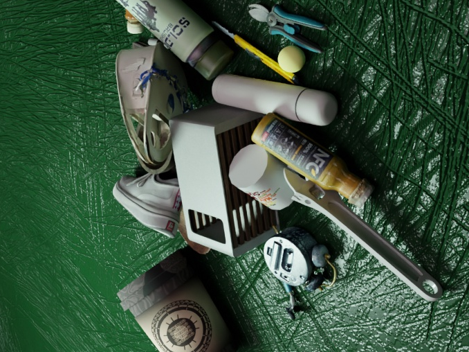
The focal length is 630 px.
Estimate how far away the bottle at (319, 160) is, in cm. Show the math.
Edges: (257, 123), (367, 199)
Physical span parallel to the image plane ≈ 19.6 cm
Span in the image = sqrt((367 - 257)^2 + (199 - 123)^2) = 134 px
Distance = focal length * physical span / span in the image = 630 * 19.6 / 134 = 92.1 cm
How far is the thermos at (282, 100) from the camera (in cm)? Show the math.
Edges: (212, 85), (337, 112)
Physical span parallel to the image plane ≈ 20.0 cm
Span in the image = sqrt((337 - 212)^2 + (112 - 85)^2) = 128 px
Distance = focal length * physical span / span in the image = 630 * 20.0 / 128 = 98.4 cm
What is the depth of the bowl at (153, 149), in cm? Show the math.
Edges: (152, 118), (156, 173)
Physical span parallel to the image plane ≈ 11.1 cm
Span in the image = sqrt((156 - 152)^2 + (173 - 118)^2) = 55 px
Distance = focal length * physical span / span in the image = 630 * 11.1 / 55 = 127.1 cm
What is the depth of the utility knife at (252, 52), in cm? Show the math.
Edges: (212, 21), (297, 81)
Physical span parallel to the image plane ≈ 16.7 cm
Span in the image = sqrt((297 - 212)^2 + (81 - 21)^2) = 104 px
Distance = focal length * physical span / span in the image = 630 * 16.7 / 104 = 101.2 cm
